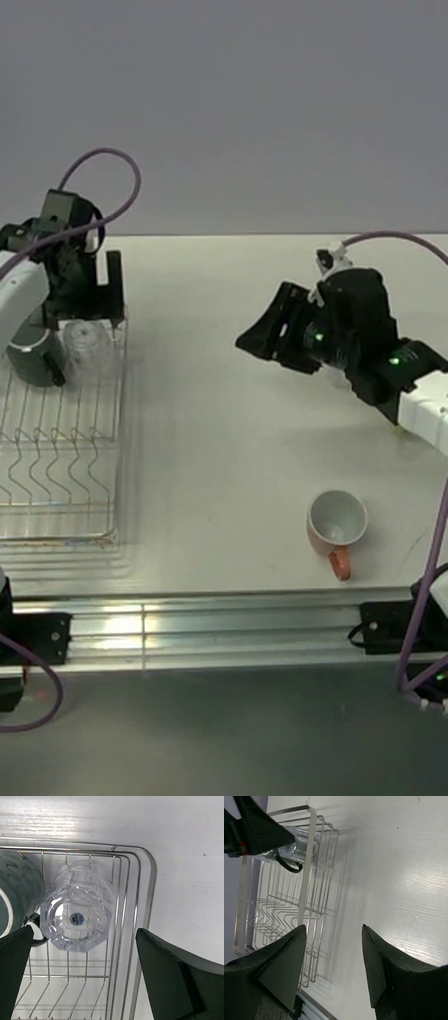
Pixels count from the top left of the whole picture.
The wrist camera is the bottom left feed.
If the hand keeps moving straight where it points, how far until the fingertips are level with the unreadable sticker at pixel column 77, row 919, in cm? 1.6cm
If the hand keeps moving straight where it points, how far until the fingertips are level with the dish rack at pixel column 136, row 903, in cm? 10.6cm
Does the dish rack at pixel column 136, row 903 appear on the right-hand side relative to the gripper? yes
